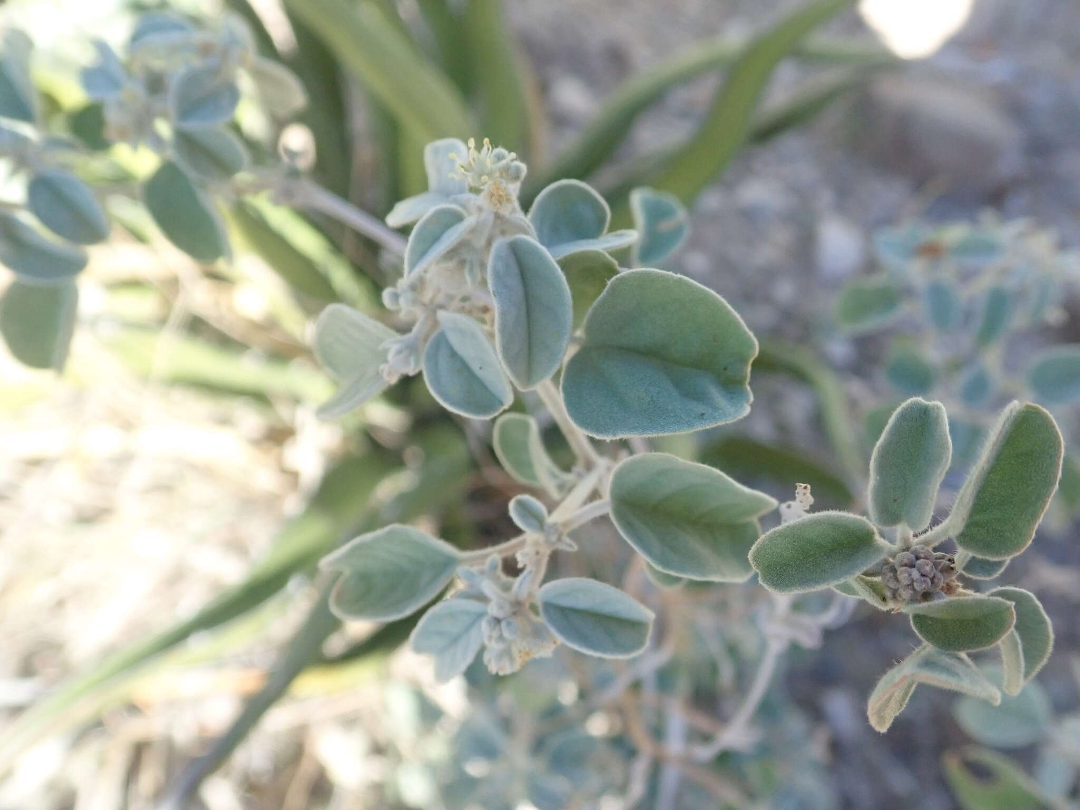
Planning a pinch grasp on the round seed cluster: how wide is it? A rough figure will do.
About 11 mm.
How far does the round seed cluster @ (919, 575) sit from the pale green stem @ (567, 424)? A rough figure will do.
About 63 mm.
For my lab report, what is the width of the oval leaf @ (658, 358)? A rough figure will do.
About 26 mm.
